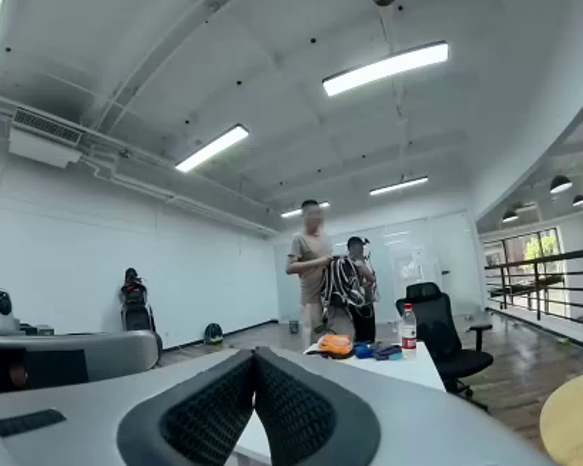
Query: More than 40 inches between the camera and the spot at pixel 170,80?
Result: yep
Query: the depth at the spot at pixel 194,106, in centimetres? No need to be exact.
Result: The camera is 282 centimetres from the spot at pixel 194,106.
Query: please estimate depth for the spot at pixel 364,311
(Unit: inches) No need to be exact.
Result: Maybe 103 inches.
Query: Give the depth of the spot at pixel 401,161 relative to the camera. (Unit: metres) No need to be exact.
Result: Approximately 4.88 metres.
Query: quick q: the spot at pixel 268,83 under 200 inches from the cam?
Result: yep
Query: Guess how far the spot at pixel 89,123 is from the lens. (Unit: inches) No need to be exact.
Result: 82 inches.
